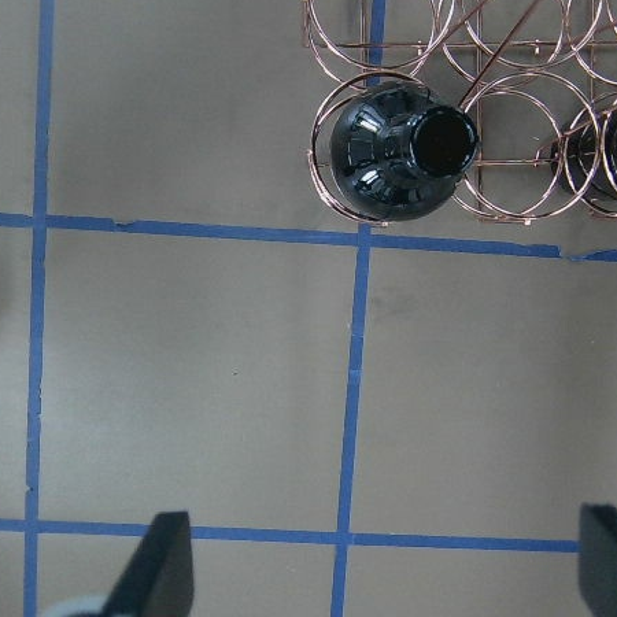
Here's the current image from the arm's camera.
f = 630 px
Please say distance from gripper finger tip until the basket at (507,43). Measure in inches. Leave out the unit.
16.0
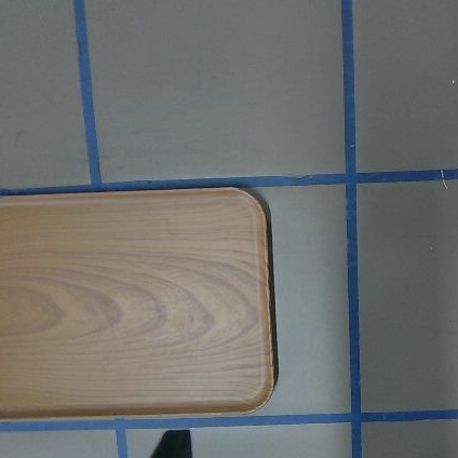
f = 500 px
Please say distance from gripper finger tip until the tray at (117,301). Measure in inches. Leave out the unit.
15.3
